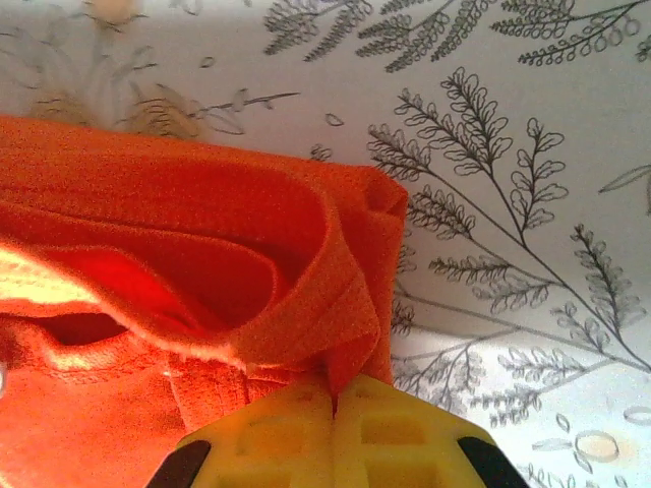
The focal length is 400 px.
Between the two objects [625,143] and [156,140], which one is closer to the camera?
[625,143]

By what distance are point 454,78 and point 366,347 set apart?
5.8 centimetres

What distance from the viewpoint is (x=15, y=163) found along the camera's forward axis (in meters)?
0.094

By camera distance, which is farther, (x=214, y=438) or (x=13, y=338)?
(x=13, y=338)

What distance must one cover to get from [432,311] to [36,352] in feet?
0.347

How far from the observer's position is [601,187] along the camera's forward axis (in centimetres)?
7.7

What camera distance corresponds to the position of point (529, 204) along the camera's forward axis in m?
0.083

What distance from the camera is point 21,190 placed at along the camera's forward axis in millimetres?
92

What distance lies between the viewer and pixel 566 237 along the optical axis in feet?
0.270

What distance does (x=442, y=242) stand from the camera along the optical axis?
93mm

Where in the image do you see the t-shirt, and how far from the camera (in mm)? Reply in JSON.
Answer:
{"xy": [204, 234], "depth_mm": 91}

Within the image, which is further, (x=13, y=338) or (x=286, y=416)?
(x=13, y=338)

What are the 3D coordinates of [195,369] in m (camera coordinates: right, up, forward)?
(-0.033, -0.031, 0.097)

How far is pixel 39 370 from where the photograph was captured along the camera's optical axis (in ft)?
0.351

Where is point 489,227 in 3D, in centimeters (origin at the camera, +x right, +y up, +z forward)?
(3.6, 0.4, 8.7)

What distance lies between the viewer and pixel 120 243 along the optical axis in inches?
3.53

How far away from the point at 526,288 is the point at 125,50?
0.387 feet

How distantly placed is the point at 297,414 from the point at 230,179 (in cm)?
5.1
